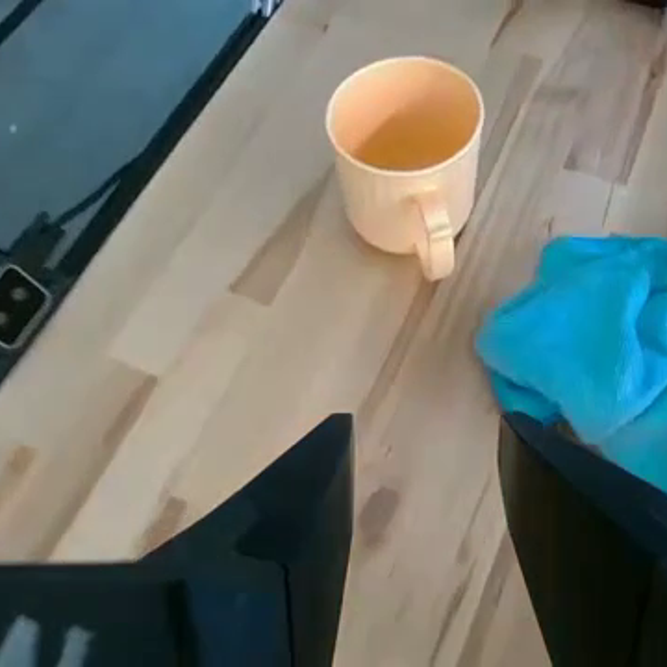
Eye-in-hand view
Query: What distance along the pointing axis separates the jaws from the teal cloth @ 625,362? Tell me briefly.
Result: The teal cloth @ 625,362: 7.2 in.
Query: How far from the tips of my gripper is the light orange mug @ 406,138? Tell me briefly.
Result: About 11.7 in straight-line.
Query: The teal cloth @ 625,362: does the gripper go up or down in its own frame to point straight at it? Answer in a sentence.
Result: It's down.
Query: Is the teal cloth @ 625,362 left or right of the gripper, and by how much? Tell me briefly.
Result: Maybe 4.5 in right.
